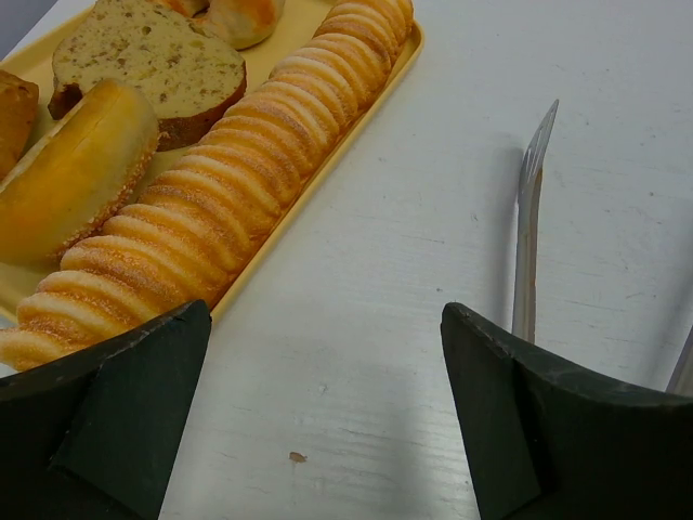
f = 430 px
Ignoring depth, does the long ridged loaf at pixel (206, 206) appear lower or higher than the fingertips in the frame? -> The long ridged loaf at pixel (206, 206) is higher in the frame.
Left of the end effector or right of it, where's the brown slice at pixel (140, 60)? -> It's left for the brown slice at pixel (140, 60).
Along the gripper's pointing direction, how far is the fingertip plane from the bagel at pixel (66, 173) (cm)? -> 4.7 cm along the approach axis.
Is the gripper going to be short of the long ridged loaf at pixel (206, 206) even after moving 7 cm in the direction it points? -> Nope.
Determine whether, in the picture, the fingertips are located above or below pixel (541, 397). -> The fingertips appear above pixel (541, 397) in the picture.
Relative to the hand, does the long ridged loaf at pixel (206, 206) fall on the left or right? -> The answer is left.
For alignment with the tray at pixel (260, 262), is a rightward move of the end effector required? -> Nope.
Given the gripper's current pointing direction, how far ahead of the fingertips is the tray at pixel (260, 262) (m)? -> 0.055 m more.
